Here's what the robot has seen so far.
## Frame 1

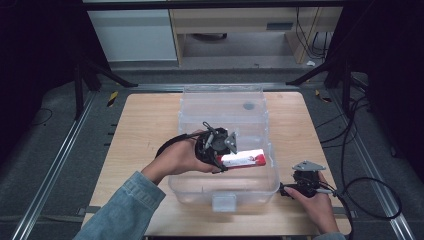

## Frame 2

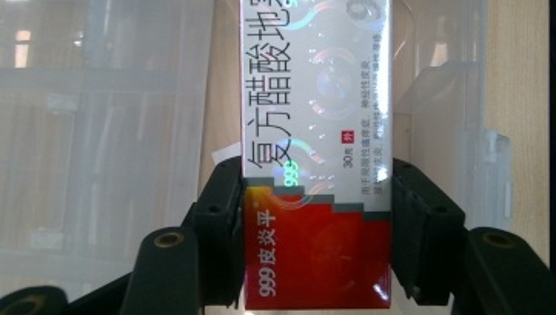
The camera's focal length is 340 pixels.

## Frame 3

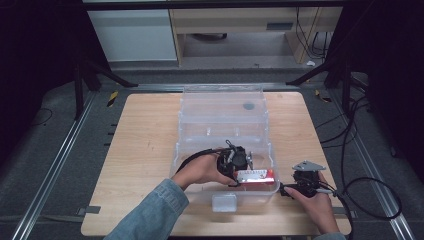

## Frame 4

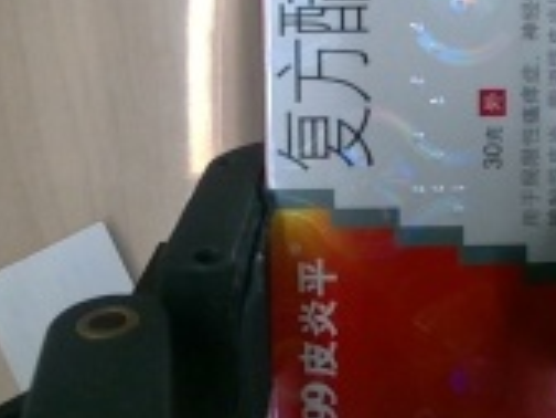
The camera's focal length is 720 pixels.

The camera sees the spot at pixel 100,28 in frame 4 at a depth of 16.1 centimetres.
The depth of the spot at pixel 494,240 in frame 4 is 8.6 centimetres.
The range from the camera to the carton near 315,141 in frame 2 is 8.8 centimetres.
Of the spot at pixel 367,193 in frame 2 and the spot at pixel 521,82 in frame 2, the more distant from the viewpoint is the spot at pixel 521,82 in frame 2.
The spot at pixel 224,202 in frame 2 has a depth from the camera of 7.5 centimetres.
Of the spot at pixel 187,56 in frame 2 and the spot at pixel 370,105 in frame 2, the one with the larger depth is the spot at pixel 187,56 in frame 2.
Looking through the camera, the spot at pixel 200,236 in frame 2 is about 7.1 centimetres away.
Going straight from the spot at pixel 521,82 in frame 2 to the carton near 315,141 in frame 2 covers 23.0 centimetres.
